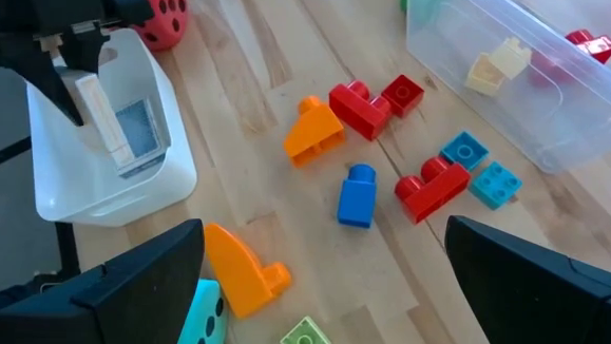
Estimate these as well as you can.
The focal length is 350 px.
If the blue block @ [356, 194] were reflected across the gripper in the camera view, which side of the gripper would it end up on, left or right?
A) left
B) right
A) left
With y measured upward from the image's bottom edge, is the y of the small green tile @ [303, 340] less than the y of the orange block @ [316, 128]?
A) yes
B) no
A) yes
